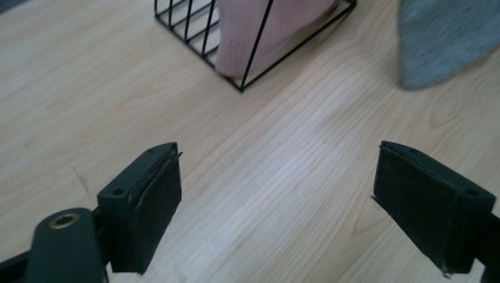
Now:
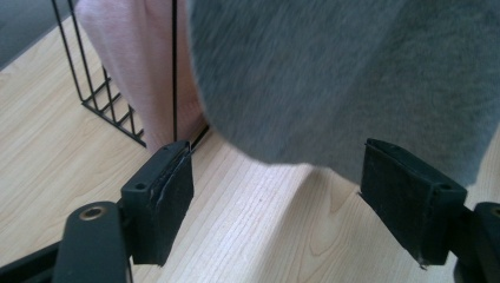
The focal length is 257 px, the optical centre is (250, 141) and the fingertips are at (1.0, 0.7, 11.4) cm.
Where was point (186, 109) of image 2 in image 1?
[275, 25]
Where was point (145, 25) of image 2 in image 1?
out of view
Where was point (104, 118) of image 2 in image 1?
[174, 33]
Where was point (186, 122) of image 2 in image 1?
[272, 40]
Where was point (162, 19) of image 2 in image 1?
out of view
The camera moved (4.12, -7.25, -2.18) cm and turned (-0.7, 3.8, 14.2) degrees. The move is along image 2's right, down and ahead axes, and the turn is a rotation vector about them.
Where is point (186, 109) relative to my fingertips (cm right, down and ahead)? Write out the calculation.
In image 1: (275, 25)
Lens distortion: small
Without the rotation = (275, 25) rotated by (0.7, -3.8, -14.2) degrees = (228, 21)
Disparity in y = 21 − 109 = -88 px
Pixels from centre = 21 − 141 = -120 px
Depth = (focal length × move down − pixels from centre × move ahead) / disparity = (257 × (-7.25) − (-120) × (-2.18)) / (-88) = (-1863.25 − 261.6) / (-88) = -2124.85 / (-88) = 24.1 cm
Right of the camera = (x − centre x) × depth / focal length = (186 − 250) × 24.1 / 257 = -6.0 cm
Down from the camera = (y − centre y) × depth / focal length = (109 − 141) × 24.1 / 257 = -3.0 cm
Offset = (right, down, depth) − fingertips = (-6.0, -3.0, 24.1) − (1.0, 0.7, 11.4) = (-7.0, -3.7, 12.7) cm
Is that point where the fingertips would close? no
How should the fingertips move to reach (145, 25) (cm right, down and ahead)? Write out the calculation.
In image 1: out of view, so can't triangulate
Depth ≈ 16.5 cm
Right of the camera = (x − centre x) × depth / focal length = (145 − 250) × 16.5 / 257 = -6.7 cm
Down from the camera = (y − centre y) × depth / focal length = (25 − 141) × 16.5 / 257 = -7.4 cm
Offset = (right, down, depth) − fingertips = (-6.7, -7.4, 16.5) − (1.0, 0.7, 11.4) = (-7.7, -8.1, 5.1) cm
Is that point where the fingertips would close? no
